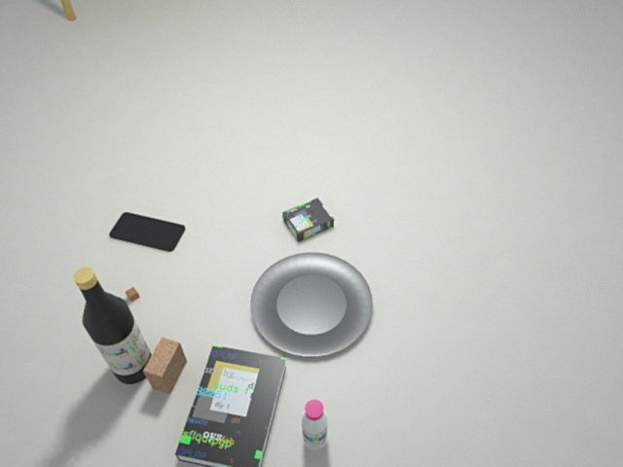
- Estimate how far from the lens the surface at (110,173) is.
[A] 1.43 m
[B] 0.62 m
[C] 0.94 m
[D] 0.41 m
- [A] 1.43 m
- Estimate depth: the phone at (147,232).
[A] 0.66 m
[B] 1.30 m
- [B] 1.30 m
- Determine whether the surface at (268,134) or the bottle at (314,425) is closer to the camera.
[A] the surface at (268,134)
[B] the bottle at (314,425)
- [B] the bottle at (314,425)
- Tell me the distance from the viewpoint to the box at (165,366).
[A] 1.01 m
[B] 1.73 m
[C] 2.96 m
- [A] 1.01 m
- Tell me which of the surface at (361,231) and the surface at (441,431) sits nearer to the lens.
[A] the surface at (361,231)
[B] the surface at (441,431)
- [B] the surface at (441,431)
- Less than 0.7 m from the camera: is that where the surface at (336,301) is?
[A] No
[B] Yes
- [A] No
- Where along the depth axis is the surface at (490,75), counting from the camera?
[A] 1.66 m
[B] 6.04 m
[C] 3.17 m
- [A] 1.66 m
